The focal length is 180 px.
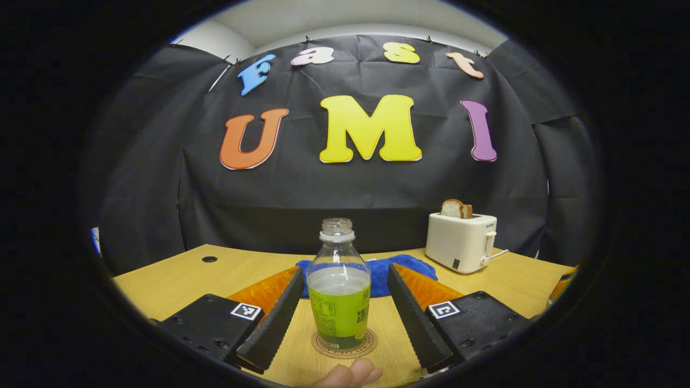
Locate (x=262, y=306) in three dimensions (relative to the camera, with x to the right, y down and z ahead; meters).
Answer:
(-0.051, 0.077, 0.077)

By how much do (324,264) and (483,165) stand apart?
2.191 feet

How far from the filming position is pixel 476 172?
19.08 inches

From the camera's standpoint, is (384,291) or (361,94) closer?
(384,291)

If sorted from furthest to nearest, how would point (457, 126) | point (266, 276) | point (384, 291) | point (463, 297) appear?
point (457, 126) > point (266, 276) > point (384, 291) > point (463, 297)

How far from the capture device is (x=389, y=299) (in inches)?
9.43

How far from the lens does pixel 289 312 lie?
9.2cm

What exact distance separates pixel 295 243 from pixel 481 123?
2.814 ft

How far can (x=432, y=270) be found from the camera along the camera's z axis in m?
0.317

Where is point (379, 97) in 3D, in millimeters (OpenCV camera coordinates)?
(125, -397, 508)

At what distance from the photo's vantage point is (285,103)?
544 millimetres

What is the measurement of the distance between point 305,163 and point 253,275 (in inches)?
15.17

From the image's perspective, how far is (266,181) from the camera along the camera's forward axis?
1.677 feet

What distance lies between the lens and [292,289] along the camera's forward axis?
111mm

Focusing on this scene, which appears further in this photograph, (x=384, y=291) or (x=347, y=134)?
(x=347, y=134)

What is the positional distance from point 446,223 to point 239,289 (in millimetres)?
494

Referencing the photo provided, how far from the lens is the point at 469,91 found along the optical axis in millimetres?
504
